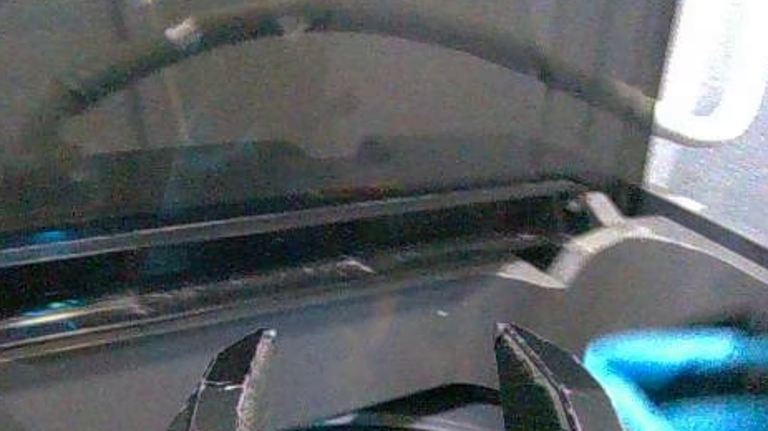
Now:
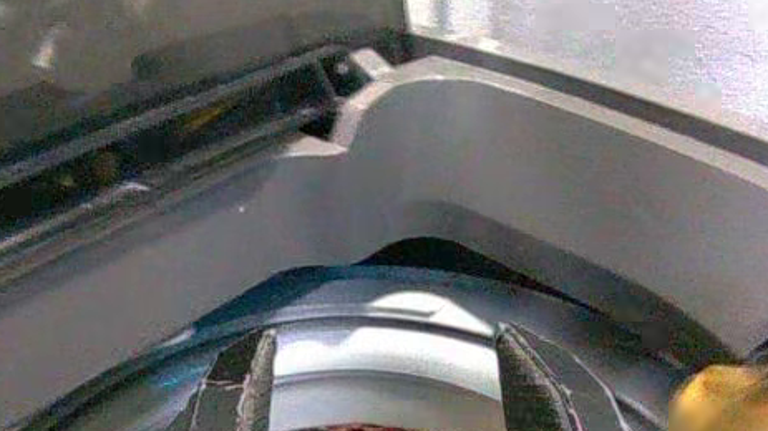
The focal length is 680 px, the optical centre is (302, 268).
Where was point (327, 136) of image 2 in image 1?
[545, 268]
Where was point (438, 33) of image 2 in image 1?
[673, 197]
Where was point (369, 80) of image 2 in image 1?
[598, 225]
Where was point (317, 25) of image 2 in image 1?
[561, 160]
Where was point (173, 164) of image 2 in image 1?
[397, 254]
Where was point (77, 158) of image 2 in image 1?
[318, 224]
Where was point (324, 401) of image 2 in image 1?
out of view
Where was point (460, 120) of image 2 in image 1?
[682, 288]
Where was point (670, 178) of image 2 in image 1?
out of view
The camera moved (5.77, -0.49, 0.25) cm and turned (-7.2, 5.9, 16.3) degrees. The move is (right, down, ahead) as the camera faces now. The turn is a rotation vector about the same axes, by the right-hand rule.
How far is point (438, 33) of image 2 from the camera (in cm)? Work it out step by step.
In image 1: (673, 197)
Lens distortion: small
Corrected for the turn = (673, 197) rotated by (7.2, -5.9, -16.3) degrees = (551, 25)
Parallax in x = 551 - 438 = 113 px
Pixels from centre = 551 - 302 = 249 px
Depth = (focal length × move right - pixels from centre × move ahead) / parallax = (680 × 5.77 - 249 × 0.25) / 113 = (3923.6 - 62.25) / 113 = 3861.35 / 113 = 34.2 cm
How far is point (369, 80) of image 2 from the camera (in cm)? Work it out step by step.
In image 1: (598, 225)
Lens distortion: small
Corrected for the turn = (598, 225) rotated by (7.2, -5.9, -16.3) degrees = (489, 71)
Parallax in x = 489 - 369 = 120 px
Pixels from centre = 489 - 302 = 187 px
Depth = (focal length × move right - pixels from centre × move ahead) / parallax = (680 × 5.77 - 187 × 0.25) / 120 = (3923.6 - 46.75) / 120 = 3876.85 / 120 = 32.3 cm
